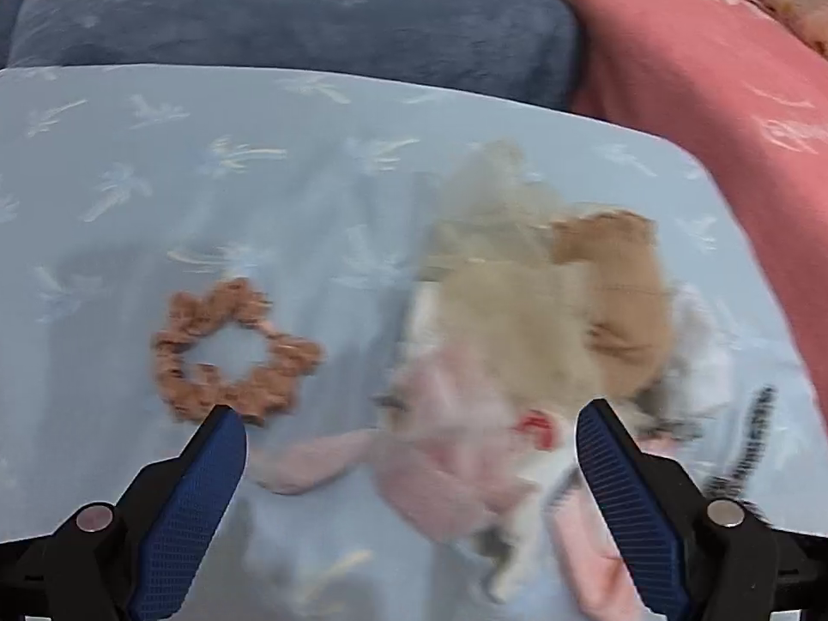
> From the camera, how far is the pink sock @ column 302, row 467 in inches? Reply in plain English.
7.3 in from the camera.
